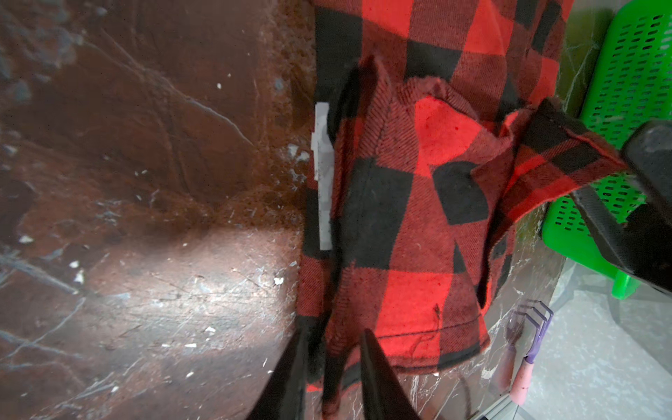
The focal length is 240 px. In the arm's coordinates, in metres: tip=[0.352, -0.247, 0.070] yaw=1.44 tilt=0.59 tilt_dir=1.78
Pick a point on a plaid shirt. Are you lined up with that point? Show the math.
Plaid shirt: at (414, 293)
Where the gripper would land: (332, 345)
Gap right in the image: about 0.037 m
Gap up in the image: about 0.014 m
Image right, in the arm's axes = (cos(yaw), sin(yaw)) = (cos(1.44), sin(1.44)) = (0.130, 0.991)
Image up, in the arm's axes = (-sin(yaw), cos(yaw)) = (-0.991, 0.130)
Move = gap right * image right + gap up * image up = 0.037 * (0.130, 0.991) + 0.014 * (-0.991, 0.130) = (-0.009, 0.038) m
New position = tip + move = (0.352, -0.247) + (-0.009, 0.038) = (0.343, -0.209) m
Distance to move = sqrt((-0.009)^2 + 0.038^2) = 0.039 m
Lined up (within 0.02 m)? 0.039 >= 0.02, so no
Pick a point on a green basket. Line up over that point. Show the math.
Green basket: at (612, 97)
Where the gripper would land: (332, 345)
Gap right in the image: about 0.417 m
Gap up in the image: about 0.118 m
Image right, in the arm's axes = (cos(yaw), sin(yaw)) = (cos(1.44), sin(1.44)) = (0.130, 0.991)
Image up, in the arm's axes = (-sin(yaw), cos(yaw)) = (-0.991, 0.130)
Move = gap right * image right + gap up * image up = 0.417 * (0.130, 0.991) + 0.118 * (-0.991, 0.130) = (-0.063, 0.429) m
New position = tip + move = (0.352, -0.247) + (-0.063, 0.429) = (0.289, 0.182) m
Distance to move = sqrt((-0.063)^2 + 0.429^2) = 0.434 m
Lined up to begin with (within 0.02 m)? 0.434 >= 0.02, so no
